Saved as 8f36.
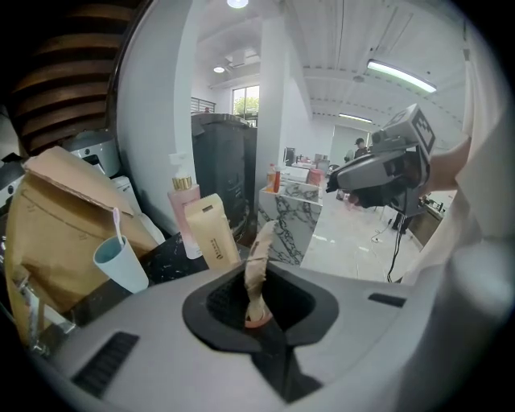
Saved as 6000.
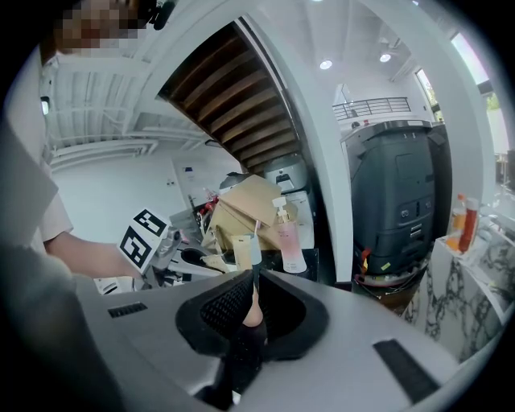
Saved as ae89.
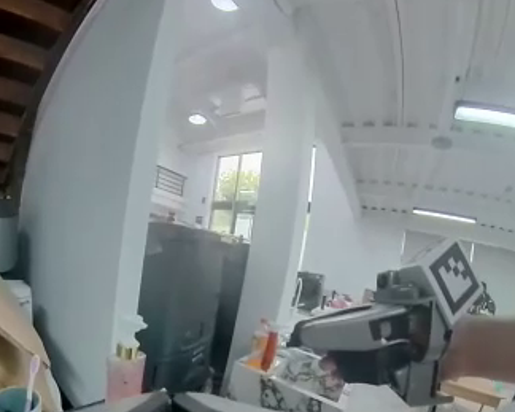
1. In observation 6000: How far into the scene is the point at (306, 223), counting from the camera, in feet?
3.3
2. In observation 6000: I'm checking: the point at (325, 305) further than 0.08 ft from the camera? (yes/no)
Yes.
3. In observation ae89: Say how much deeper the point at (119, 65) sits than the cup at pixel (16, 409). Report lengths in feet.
2.5
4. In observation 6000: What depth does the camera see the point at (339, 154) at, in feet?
1.6
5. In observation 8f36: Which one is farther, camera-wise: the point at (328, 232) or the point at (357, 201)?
point at (328, 232)
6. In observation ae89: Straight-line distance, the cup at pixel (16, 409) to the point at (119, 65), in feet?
3.9
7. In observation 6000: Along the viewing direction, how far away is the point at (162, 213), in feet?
6.9
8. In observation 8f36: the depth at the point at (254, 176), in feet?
4.6
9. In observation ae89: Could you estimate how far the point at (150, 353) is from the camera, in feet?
2.6
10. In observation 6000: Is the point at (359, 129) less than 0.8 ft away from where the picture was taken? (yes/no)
No.
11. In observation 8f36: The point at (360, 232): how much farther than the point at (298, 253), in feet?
2.6
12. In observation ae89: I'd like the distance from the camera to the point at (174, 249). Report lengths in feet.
3.1
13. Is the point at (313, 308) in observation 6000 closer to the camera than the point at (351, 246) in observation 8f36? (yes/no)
Yes.
